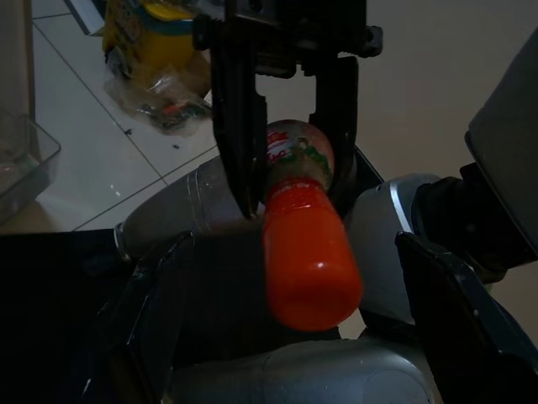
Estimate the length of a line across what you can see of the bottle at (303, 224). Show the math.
True size ≈ 2.6 cm
Edges: (263, 228), (342, 222)
Apparent size = √((342 − 263)² + (228 − 222)²) = 79 px
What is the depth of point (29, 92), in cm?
41.9
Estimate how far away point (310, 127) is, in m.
0.151
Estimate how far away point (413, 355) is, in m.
0.271
